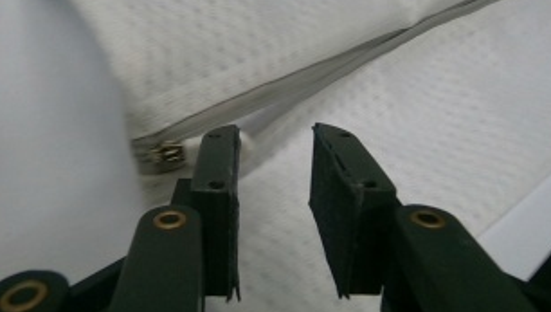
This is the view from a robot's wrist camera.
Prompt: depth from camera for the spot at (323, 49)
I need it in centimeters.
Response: ~16.9 centimeters

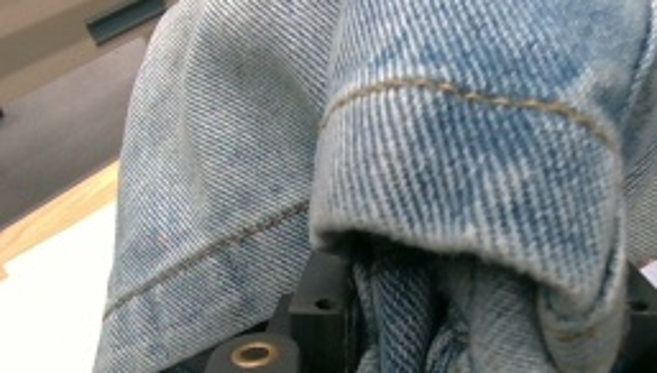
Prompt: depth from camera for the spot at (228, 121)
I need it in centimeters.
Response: ~10.5 centimeters

